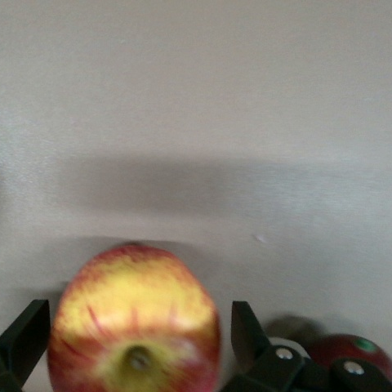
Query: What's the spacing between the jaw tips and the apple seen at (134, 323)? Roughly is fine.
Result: 2 inches
